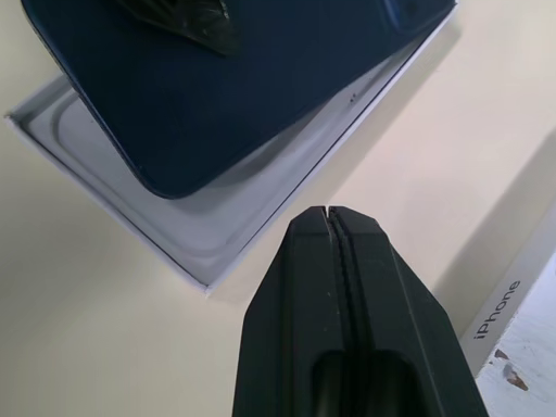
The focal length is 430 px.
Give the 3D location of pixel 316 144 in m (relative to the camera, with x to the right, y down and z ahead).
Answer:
(0.015, -0.025, 0.167)

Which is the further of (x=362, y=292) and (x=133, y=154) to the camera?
(x=133, y=154)

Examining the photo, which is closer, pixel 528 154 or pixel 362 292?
pixel 362 292

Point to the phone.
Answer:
(264, 52)

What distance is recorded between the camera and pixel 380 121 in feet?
0.570

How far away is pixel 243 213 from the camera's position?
15.4cm

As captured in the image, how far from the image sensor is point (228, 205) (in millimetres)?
154

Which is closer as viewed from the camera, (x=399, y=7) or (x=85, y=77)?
(x=85, y=77)

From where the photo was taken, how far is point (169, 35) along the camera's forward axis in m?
0.118

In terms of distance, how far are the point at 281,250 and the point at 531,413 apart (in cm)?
13.8

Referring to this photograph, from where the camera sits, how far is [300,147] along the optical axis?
0.544 ft

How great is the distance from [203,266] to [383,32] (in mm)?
115

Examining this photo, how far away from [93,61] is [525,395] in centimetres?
18.2

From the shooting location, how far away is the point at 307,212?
8.8 centimetres

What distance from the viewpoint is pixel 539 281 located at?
164 mm

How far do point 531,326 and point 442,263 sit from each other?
40mm

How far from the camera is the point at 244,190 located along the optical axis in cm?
15.7

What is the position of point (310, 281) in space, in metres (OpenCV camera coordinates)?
(0.005, 0.011, 0.067)
